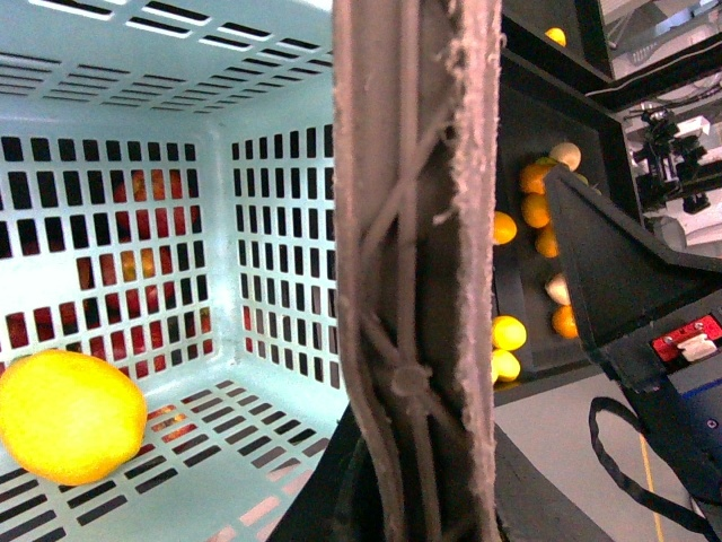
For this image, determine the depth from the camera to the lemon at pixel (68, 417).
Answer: 25.8 cm
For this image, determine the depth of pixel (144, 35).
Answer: 18.7 cm
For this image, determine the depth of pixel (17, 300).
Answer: 27.8 cm
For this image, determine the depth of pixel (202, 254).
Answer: 36.5 cm
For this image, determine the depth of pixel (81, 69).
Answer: 21.6 cm
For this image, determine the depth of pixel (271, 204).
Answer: 33.7 cm
